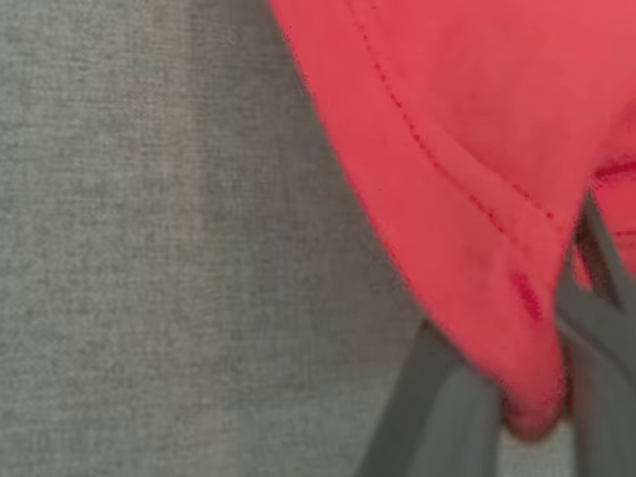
> what is distance of the spot at (290, 209) to the camera
16.9 cm.
> what is distance of the spot at (232, 51) to the camera
18.0 cm.
> what is distance of the spot at (360, 375) to the camera
15.9 cm.
> what is distance of the spot at (0, 413) to the camera
14.6 cm.
> what is distance of the spot at (191, 54) to the camera
17.7 cm.
> what is distance of the spot at (273, 409) to the camera
15.4 cm.
> Need depth of the spot at (141, 80) from the camera.
17.3 cm.
> What's the distance between the spot at (273, 409) and the spot at (360, 375)?
1.8 cm.
